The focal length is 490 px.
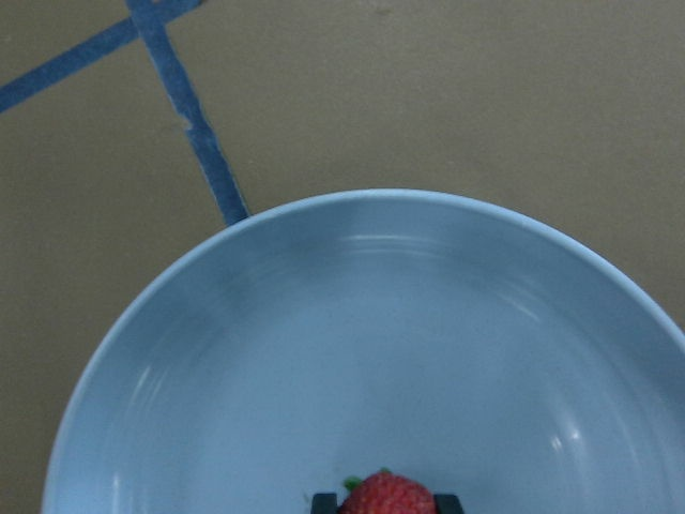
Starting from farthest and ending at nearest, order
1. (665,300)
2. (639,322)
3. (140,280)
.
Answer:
(140,280) → (665,300) → (639,322)

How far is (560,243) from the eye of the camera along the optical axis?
5.42 inches

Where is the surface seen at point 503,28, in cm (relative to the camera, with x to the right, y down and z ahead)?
(5.6, -7.9, 17.2)

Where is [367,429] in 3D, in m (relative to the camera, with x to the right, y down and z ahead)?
(0.008, 0.056, 0.160)

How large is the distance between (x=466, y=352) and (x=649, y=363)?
0.167 feet

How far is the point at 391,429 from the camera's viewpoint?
159 mm

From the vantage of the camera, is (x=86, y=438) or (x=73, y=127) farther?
(x=73, y=127)

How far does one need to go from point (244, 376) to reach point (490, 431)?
0.081 meters

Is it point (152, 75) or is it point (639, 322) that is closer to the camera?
point (639, 322)

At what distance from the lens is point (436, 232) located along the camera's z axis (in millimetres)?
152

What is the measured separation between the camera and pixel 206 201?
0.178 metres

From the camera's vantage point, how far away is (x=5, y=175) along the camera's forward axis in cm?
18.7

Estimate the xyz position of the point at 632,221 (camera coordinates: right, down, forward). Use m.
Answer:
(0.094, -0.011, 0.161)

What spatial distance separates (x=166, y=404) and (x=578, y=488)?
0.132 metres

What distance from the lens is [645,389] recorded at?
14.3cm

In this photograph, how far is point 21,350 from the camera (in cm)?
18.0

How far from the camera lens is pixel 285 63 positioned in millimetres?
179

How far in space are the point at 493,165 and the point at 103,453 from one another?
15.7 cm

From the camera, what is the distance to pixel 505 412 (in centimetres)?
15.6

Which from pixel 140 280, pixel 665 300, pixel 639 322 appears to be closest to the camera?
pixel 639 322

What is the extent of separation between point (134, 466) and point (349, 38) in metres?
0.163

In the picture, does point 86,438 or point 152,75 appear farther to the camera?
point 152,75
